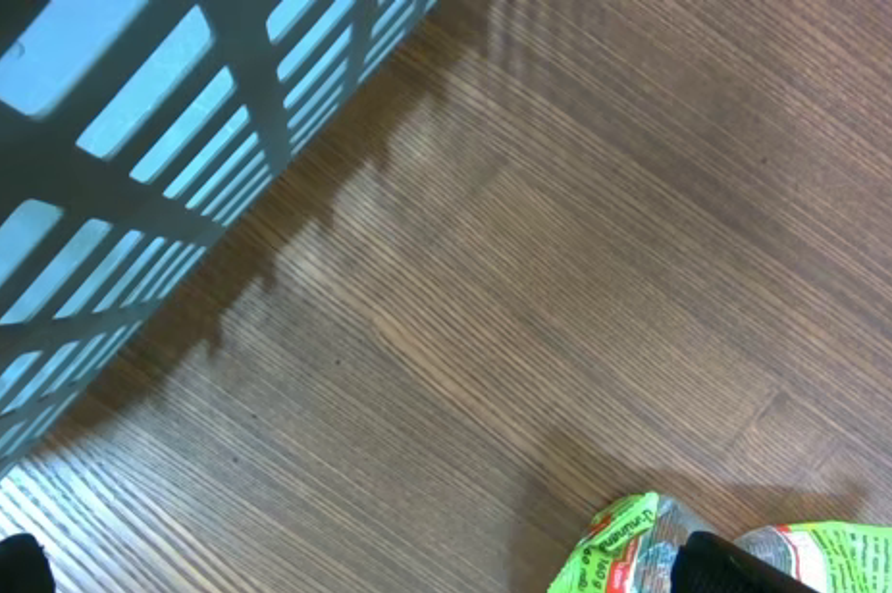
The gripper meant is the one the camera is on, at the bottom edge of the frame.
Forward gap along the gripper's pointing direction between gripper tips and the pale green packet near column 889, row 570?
About 12.7 cm, forward only.
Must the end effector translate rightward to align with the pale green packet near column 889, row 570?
Yes
